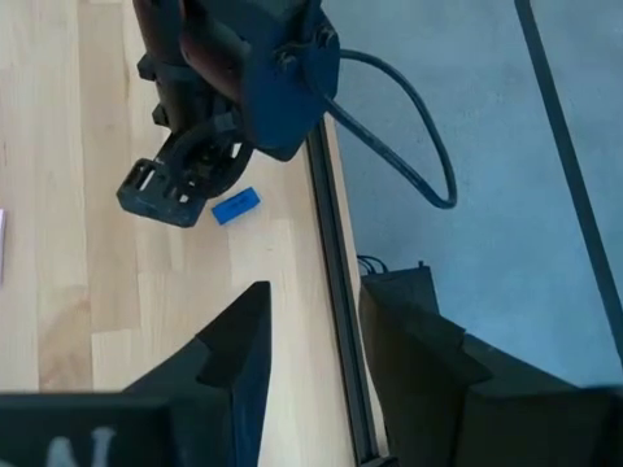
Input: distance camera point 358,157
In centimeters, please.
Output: 149.4 cm
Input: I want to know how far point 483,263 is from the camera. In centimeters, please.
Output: 151.9 cm
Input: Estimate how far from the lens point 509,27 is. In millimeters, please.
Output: 1802 mm
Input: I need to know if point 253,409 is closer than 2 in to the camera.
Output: No
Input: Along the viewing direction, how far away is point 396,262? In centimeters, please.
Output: 143.8 cm
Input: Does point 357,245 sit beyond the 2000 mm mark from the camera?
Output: No
